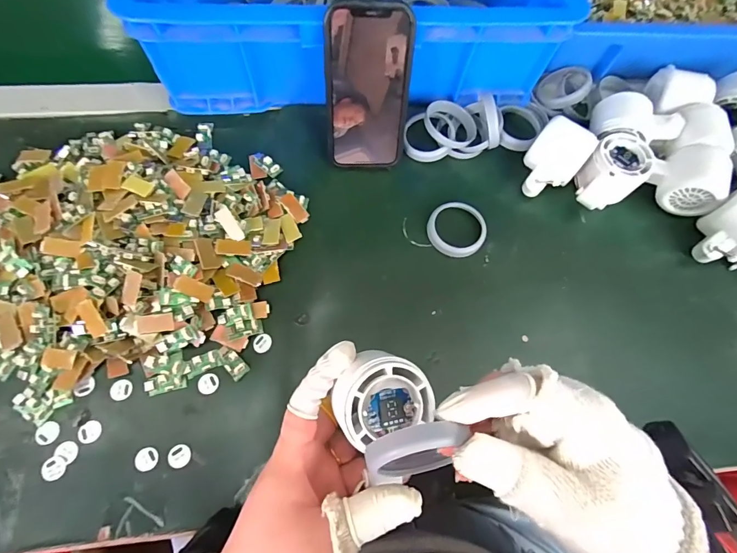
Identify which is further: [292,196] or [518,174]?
[518,174]

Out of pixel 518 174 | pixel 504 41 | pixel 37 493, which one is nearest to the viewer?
pixel 37 493

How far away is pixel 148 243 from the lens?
360 mm

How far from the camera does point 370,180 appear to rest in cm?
42.0

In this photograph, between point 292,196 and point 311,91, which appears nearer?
point 292,196

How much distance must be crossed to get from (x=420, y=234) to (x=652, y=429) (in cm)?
24.4

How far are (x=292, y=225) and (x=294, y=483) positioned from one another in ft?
0.765

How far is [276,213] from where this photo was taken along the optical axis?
0.392 meters

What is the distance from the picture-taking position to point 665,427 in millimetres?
259

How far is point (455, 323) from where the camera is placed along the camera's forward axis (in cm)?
37.4

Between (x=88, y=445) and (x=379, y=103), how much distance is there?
388mm

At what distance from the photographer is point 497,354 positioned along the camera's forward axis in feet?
1.202

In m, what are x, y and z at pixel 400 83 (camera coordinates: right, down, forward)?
(0.030, -0.181, 0.368)

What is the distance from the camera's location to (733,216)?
0.381m

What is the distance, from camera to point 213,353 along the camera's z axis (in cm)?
34.9

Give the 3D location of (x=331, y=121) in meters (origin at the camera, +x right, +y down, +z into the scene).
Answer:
(-0.036, -0.154, 0.389)

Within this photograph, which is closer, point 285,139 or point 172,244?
point 172,244

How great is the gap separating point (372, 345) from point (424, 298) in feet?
0.223

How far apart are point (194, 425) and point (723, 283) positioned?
0.530 meters

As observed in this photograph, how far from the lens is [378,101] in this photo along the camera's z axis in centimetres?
37.8

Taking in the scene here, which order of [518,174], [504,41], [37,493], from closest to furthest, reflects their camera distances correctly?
1. [37,493]
2. [504,41]
3. [518,174]

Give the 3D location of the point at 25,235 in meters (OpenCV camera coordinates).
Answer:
(-0.311, -0.037, 0.361)

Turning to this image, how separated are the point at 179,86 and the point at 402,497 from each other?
0.435 metres
